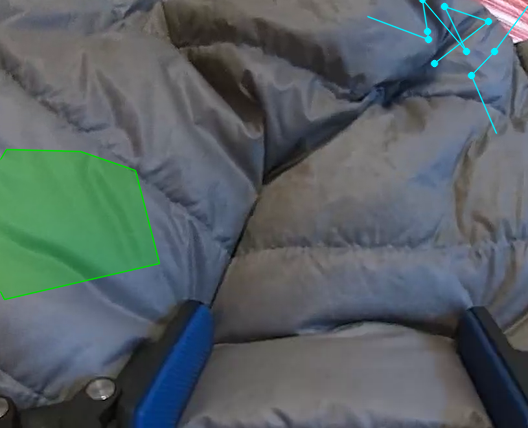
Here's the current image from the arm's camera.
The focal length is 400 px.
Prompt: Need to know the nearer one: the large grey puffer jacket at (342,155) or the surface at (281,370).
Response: the surface at (281,370)

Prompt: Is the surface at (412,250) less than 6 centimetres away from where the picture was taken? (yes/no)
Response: no

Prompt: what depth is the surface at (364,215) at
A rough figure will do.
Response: 10 centimetres

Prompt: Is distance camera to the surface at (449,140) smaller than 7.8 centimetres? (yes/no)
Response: no

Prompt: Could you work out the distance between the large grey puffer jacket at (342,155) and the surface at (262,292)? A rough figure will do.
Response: 5 centimetres

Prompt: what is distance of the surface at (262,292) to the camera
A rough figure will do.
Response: 10 centimetres

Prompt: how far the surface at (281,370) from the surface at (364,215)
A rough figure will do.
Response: 5 centimetres

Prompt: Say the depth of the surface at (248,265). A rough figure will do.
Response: 11 centimetres

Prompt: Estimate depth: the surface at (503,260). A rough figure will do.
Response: 10 centimetres

